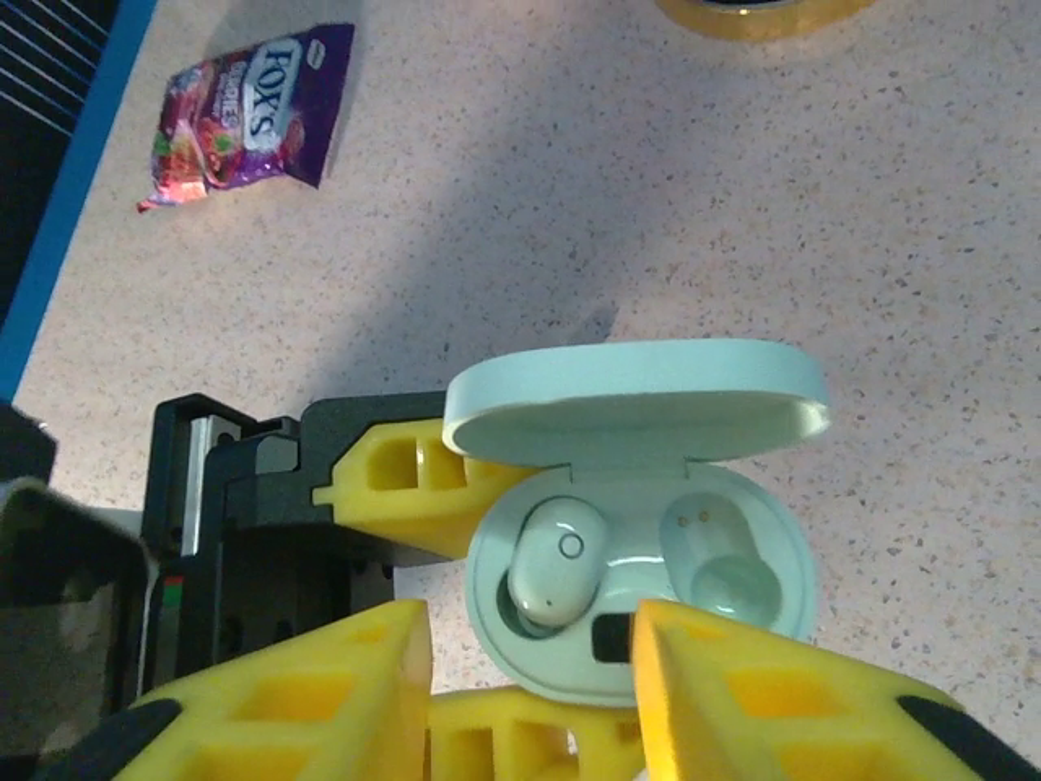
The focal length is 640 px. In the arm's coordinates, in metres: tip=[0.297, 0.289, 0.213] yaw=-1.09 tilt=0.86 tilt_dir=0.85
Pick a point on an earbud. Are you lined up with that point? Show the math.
Earbud: pixel (561, 545)
Where the gripper would land if it went straight down: (565, 630)
Gap right in the picture ≈ 0.000 m
Gap up in the picture ≈ 0.013 m
Picture right, in the arm's axes = (cos(yaw), sin(yaw)) = (cos(-1.09), sin(-1.09)) = (0.462, -0.887)
Picture up, in the arm's axes = (-sin(yaw), cos(yaw)) = (0.887, 0.462)
Move = gap right × picture right + gap up × picture up = 0.000 × (0.462, -0.887) + 0.013 × (0.887, 0.462) = (0.012, 0.006) m
Goal = tip + move = (0.297, 0.289) + (0.012, 0.006) = (0.309, 0.295) m
Distance to move = √(0.012² + 0.006²) = 0.013 m
Lined up (within 0.02 m)? 0.013 < 0.02, so yes
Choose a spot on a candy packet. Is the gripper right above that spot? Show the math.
Candy packet: pixel (248, 117)
Where the gripper would land if it went straight down: (565, 630)
Gap right in the picture ≈ -0.266 m
Gap up in the picture ≈ 0.319 m
Picture right, in the arm's axes = (cos(yaw), sin(yaw)) = (cos(-1.09), sin(-1.09)) = (0.462, -0.887)
Picture up, in the arm's axes = (-sin(yaw), cos(yaw)) = (0.887, 0.462)
Move = gap right × picture right + gap up × picture up = -0.266 × (0.462, -0.887) + 0.319 × (0.887, 0.462) = (0.160, 0.383) m
Goal = tip + move = (0.297, 0.289) + (0.160, 0.383) = (0.457, 0.672) m
Distance to move = √(0.160² + 0.383²) = 0.415 m
Lined up (within 0.02 m)? 0.415 ≥ 0.02, so no
